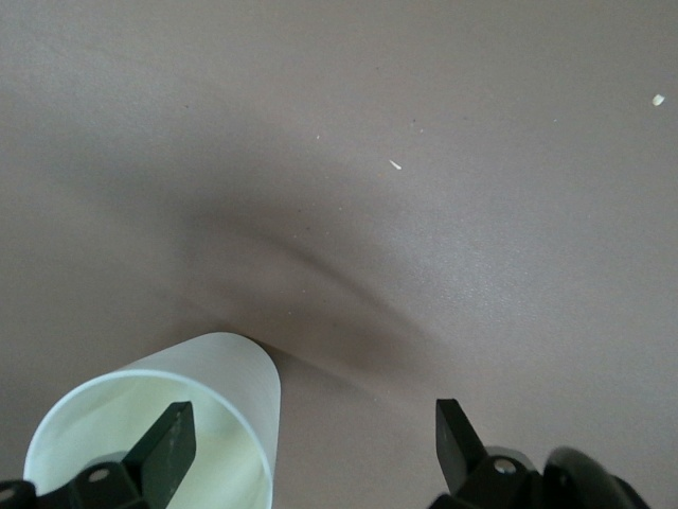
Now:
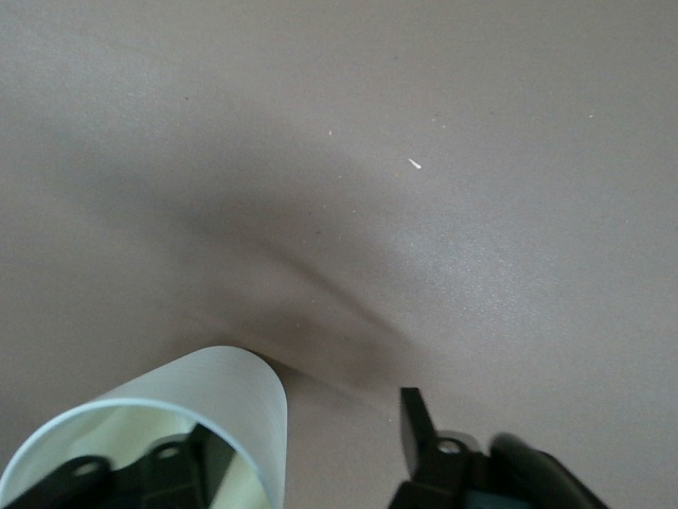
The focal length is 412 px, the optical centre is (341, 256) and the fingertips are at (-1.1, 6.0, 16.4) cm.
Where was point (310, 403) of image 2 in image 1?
[302, 385]
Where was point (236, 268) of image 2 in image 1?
[233, 261]
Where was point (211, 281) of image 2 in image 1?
[210, 273]
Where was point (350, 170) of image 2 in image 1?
[336, 171]
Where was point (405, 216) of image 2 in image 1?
[387, 213]
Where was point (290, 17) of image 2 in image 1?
[281, 32]
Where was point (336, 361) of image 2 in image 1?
[327, 346]
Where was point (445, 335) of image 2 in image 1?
[424, 321]
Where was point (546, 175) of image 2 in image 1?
[515, 174]
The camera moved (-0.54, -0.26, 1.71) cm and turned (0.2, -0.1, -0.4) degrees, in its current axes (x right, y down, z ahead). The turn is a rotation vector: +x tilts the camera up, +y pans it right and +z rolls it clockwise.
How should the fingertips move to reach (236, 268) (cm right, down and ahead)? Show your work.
Same point in image 1: (233, 261)
Lens distortion: small
Without the rotation = (233, 261) rotated by (-0.2, 0.1, 0.4) degrees = (234, 262)
Shift in y = 262 - 268 = -6 px, too small to triangulate
Depth ≈ 18.0 cm
Right of the camera = (x - centre x) × depth / focal length = (236 - 341) × 18.0 / 412 = -4.6 cm
Down from the camera = (y - centre y) × depth / focal length = (268 - 256) × 18.0 / 412 = 0.5 cm
Offset = (right, down, depth) - fingertips = (-4.6, 0.5, 18.0) - (-1.1, 6.0, 16.4) = (-3.5, -5.5, 1.6) cm
Between the fingers? no
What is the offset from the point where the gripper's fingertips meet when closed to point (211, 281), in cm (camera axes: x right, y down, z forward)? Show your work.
Same point in image 1: (210, 273)
Lens distortion: small
Without the rotation = (210, 273) rotated by (-0.2, 0.1, 0.4) degrees = (211, 274)
Shift in y = 274 - 281 = -7 px, too small to triangulate
Depth ≈ 18.1 cm
Right of the camera = (x - centre x) × depth / focal length = (211 - 341) × 18.1 / 412 = -5.7 cm
Down from the camera = (y - centre y) × depth / focal length = (281 - 256) × 18.1 / 412 = 1.1 cm
Offset = (right, down, depth) - fingertips = (-5.7, 1.1, 18.1) - (-1.1, 6.0, 16.4) = (-4.6, -4.9, 1.7) cm
Between the fingers? no
